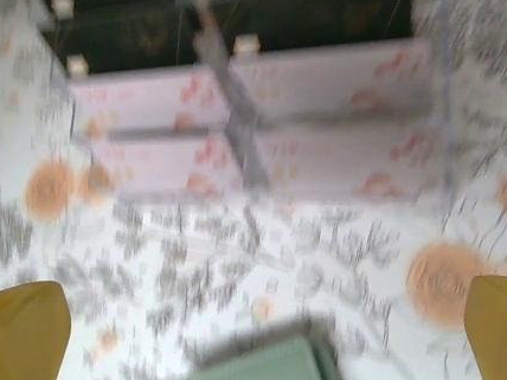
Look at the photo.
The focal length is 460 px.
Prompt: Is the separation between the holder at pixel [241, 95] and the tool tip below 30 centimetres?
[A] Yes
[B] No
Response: [A] Yes

